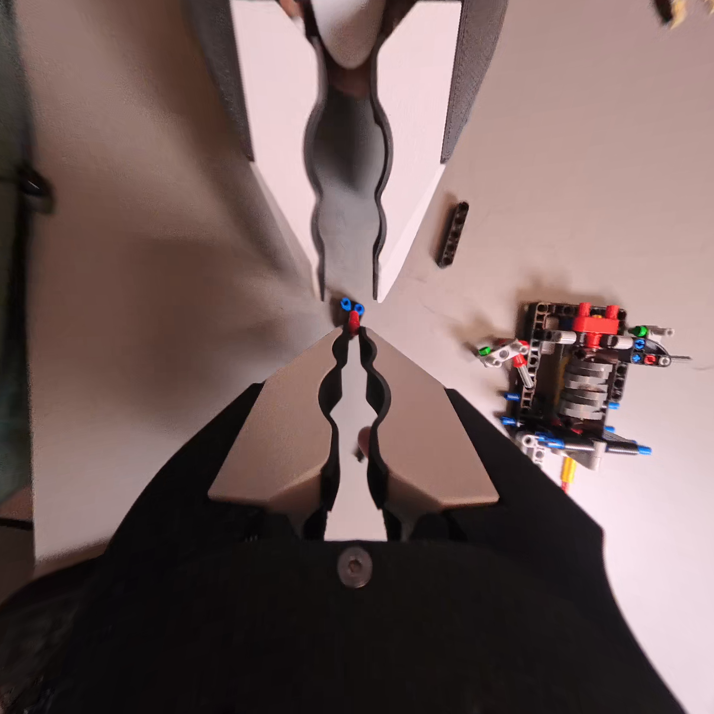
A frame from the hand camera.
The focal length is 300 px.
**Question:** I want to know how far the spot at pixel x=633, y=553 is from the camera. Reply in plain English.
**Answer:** Approximately 20.6 cm.

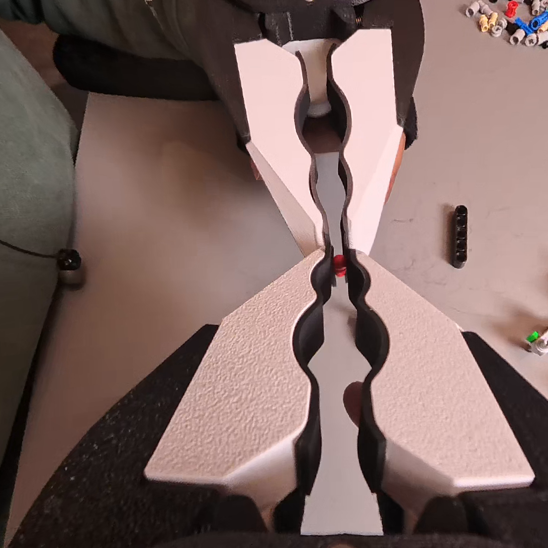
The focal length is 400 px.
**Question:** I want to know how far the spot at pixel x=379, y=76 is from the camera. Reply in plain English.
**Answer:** Approximately 15.7 cm.

